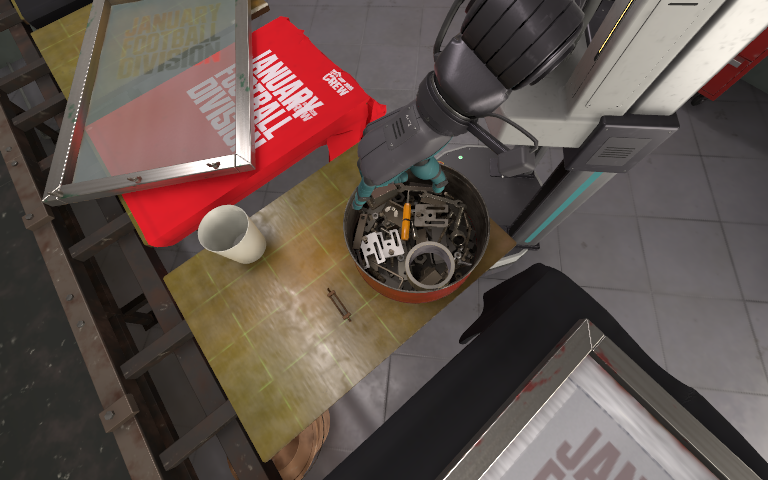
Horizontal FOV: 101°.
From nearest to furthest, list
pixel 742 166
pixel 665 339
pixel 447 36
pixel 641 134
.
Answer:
pixel 641 134 → pixel 665 339 → pixel 742 166 → pixel 447 36

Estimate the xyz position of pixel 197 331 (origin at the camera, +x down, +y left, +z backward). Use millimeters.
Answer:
(171, 348, -591)

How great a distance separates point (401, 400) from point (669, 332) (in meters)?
1.25

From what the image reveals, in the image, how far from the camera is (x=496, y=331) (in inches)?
21.85

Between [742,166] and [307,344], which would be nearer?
[307,344]

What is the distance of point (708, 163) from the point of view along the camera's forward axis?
172.3 cm

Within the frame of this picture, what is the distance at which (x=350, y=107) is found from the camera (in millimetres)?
760

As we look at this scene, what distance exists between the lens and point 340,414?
4.552 ft

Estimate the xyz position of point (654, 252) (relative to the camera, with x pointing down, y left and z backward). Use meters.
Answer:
(0.062, -1.338, -1.565)

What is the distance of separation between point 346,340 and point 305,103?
56.9 centimetres

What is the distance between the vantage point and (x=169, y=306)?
2.154ft

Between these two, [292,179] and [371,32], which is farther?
[371,32]

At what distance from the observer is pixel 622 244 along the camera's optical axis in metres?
1.59

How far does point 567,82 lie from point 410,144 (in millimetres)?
565

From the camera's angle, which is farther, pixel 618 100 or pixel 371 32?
pixel 371 32

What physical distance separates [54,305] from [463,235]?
0.86m

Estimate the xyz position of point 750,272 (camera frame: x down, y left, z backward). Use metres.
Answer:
(0.155, -1.743, -1.504)

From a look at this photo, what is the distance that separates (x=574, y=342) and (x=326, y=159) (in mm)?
1648

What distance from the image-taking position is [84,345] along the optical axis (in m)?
0.60

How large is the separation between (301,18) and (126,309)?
222.8 centimetres

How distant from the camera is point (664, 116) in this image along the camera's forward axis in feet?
2.11

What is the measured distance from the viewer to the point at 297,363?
1.838 feet

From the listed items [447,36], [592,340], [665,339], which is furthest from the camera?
[447,36]
